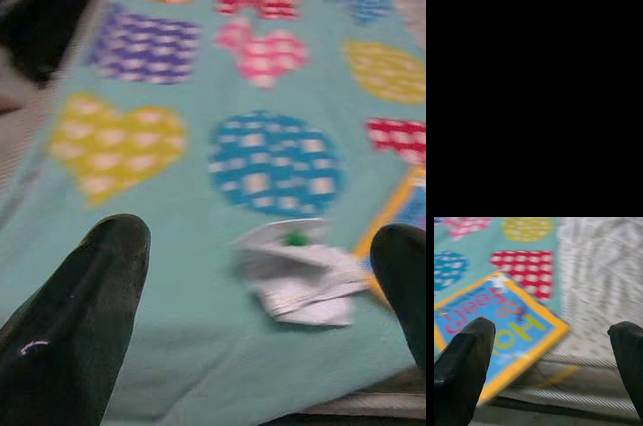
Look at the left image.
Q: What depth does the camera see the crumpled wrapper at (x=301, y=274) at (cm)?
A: approximately 25.1 centimeters
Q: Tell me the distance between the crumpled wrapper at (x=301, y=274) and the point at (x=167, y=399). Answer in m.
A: approximately 0.136 meters
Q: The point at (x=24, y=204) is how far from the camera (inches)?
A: approximately 11.8 inches
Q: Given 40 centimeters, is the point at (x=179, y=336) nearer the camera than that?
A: yes
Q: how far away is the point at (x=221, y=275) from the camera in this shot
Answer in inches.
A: approximately 10.7 inches
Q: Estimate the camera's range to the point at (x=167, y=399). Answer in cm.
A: approximately 27.0 centimeters
